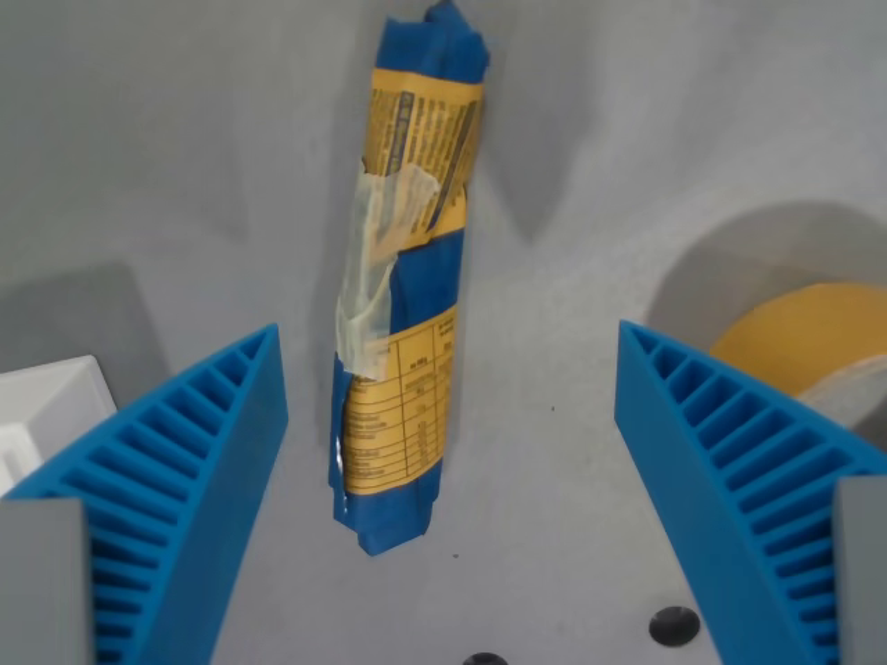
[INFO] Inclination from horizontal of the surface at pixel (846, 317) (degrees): 89
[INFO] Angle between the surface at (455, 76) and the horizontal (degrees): 19
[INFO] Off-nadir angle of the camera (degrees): 21
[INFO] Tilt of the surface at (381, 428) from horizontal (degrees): 21
